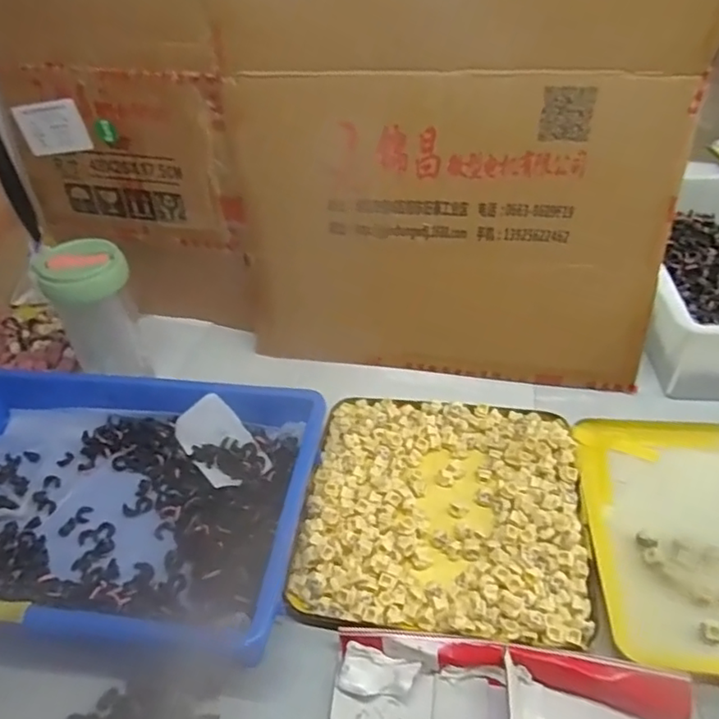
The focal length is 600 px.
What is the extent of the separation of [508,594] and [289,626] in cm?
17.2

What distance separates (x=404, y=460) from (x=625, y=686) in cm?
25.3

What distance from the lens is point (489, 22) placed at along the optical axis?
19.33 inches

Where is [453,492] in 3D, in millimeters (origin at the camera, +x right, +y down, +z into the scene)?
(86, 122, 550)

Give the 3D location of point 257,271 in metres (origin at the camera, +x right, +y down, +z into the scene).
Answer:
(-0.112, -0.097, 0.656)

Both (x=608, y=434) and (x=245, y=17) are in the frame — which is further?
(x=608, y=434)

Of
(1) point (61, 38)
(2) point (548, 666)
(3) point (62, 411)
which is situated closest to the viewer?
(2) point (548, 666)

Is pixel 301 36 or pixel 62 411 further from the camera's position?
pixel 62 411

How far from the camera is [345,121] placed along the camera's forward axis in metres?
0.554

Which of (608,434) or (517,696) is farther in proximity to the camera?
(608,434)

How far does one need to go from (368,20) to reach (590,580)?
488mm

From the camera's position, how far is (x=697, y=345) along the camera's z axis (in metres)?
0.577

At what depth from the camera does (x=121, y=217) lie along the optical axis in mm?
661

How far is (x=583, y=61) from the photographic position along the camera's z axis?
0.503 m

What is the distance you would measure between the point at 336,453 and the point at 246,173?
292mm

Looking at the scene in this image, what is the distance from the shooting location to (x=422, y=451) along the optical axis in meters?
0.582

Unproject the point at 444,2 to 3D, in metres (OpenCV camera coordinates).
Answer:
(0.069, -0.289, 0.485)

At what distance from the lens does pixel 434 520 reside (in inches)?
20.60

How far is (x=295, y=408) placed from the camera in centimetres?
59.4

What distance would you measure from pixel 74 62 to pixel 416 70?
330 mm

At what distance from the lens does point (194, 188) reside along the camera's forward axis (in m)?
0.622

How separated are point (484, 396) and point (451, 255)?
0.543 ft

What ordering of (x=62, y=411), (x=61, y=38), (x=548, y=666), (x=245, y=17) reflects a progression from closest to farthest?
(x=548, y=666) → (x=245, y=17) → (x=61, y=38) → (x=62, y=411)
